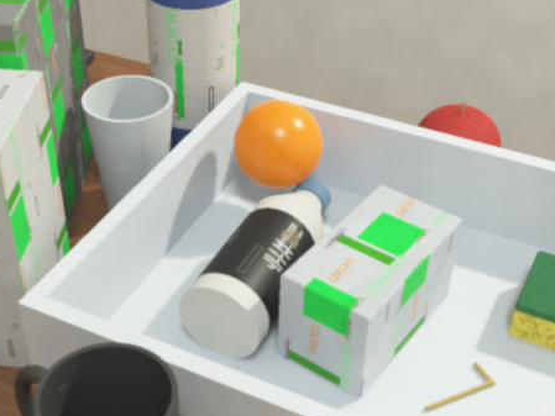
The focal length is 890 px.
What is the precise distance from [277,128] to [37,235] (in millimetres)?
193

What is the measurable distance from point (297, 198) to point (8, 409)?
247 millimetres

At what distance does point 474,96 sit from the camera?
1100 mm

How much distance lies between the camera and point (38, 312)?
53.1 cm

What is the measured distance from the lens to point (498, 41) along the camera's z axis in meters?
1.046

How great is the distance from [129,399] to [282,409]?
0.284 ft

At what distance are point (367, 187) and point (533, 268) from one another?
161mm

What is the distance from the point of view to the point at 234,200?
0.739m

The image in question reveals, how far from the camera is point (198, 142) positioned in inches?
26.68

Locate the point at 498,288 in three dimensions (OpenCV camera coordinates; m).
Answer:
(0.163, 0.059, 0.664)

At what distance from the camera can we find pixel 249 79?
1.224m

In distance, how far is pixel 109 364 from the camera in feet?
1.565

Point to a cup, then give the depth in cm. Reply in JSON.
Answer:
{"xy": [127, 140], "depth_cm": 66.0}

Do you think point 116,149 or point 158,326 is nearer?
point 158,326

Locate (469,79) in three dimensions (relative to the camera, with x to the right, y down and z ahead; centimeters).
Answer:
(23.2, -15.6, 108.9)

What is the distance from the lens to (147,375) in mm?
476
